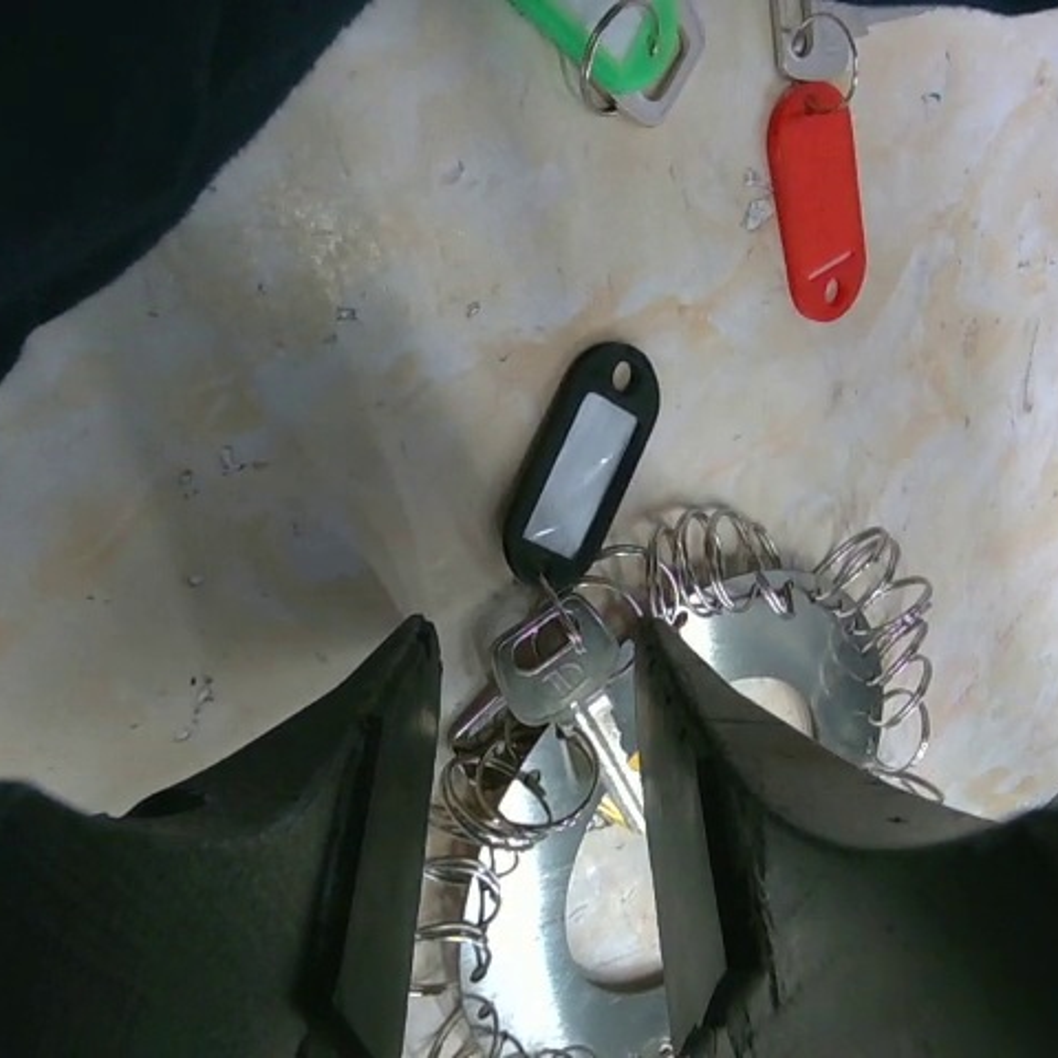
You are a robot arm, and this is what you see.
the red-tagged key major axis length (centimeters)	5
